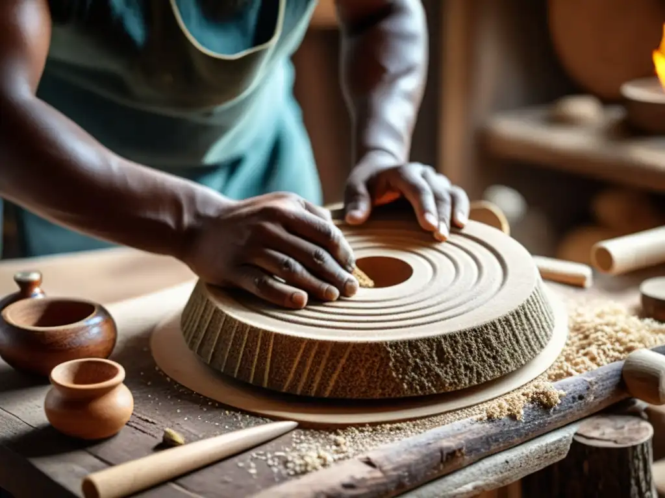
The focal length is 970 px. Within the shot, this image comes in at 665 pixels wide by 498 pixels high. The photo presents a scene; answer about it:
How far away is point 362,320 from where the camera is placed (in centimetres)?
130

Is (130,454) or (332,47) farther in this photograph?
(332,47)

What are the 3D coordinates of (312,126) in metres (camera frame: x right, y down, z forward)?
(-0.07, -0.44, 3.43)

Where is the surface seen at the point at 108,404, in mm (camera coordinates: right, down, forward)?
(-271, 189, 1172)

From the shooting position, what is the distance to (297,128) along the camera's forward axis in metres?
2.25

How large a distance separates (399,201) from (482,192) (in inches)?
61.4

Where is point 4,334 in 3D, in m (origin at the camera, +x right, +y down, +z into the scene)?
(-0.46, 0.12, 1.35)

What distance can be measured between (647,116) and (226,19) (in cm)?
142

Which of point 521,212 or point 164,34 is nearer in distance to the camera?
point 164,34

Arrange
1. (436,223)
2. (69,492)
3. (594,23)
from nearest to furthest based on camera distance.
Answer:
(69,492) < (436,223) < (594,23)

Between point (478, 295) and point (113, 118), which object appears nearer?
point (478, 295)

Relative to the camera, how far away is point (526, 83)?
10.5 ft

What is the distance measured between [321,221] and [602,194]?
1955 mm

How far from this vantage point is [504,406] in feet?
4.00

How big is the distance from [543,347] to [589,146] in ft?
5.00

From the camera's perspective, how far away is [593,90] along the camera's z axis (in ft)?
10.4

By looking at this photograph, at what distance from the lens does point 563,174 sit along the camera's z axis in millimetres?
3299

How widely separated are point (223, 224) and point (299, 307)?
167 mm

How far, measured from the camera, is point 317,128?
135 inches

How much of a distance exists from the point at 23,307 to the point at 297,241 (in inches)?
16.2

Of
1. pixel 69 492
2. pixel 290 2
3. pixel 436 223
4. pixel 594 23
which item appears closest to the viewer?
pixel 69 492

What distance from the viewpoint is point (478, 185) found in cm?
316

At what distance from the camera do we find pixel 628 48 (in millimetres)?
2941
